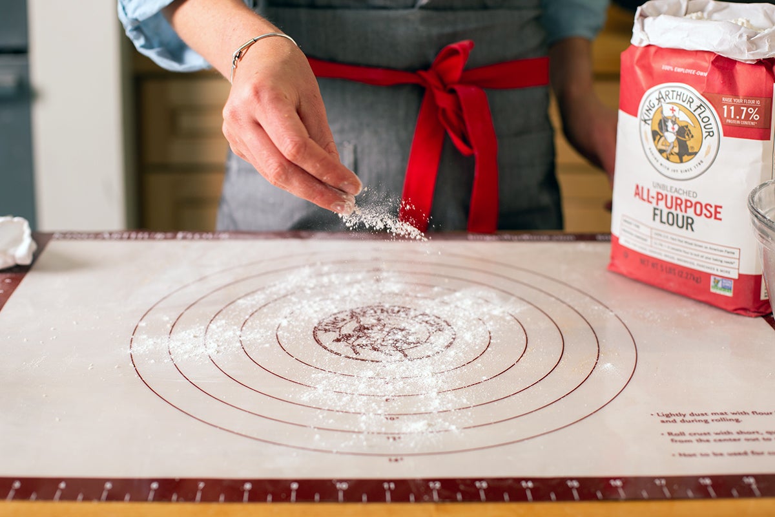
**Quick one: depth of the silver bangle bracelet at (248, 44)?
A: 1.30 metres
B: 0.27 metres
C: 0.60 metres**
A

**How long is the silver bangle bracelet at (248, 44) physically?
A: 0.04 metres
B: 0.06 metres**
B

